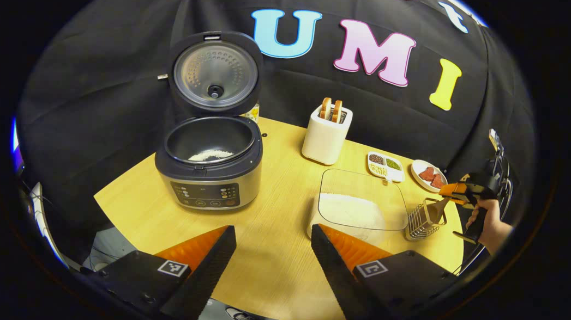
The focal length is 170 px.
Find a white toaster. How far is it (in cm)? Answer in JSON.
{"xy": [325, 135], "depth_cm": 49.4}
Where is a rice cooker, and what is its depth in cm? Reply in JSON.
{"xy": [209, 184], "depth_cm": 27.8}
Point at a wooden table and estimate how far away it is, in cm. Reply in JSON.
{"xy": [271, 276], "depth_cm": 24.3}
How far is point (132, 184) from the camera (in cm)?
38.7
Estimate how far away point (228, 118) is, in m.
0.431
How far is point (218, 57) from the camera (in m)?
0.328
